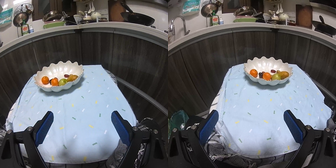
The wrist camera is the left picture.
[request] What is the depth value of the yellowish mango at [72, 77]?
(1) 22.4 cm (2) 38.6 cm
[reply] 2
[request] i need the depth for the green apple at [62, 81]
(1) 37.3 cm (2) 20.9 cm
[reply] 1
[request] distance camera the light blue cloth at [76, 103]
(1) 32.1 cm (2) 47.5 cm (3) 70.4 cm
[reply] 1
[request] How far into the scene is the white scalloped bowl at [60, 69], counting from the camera?
(1) 52.4 cm (2) 123.6 cm (3) 80.5 cm
[reply] 1
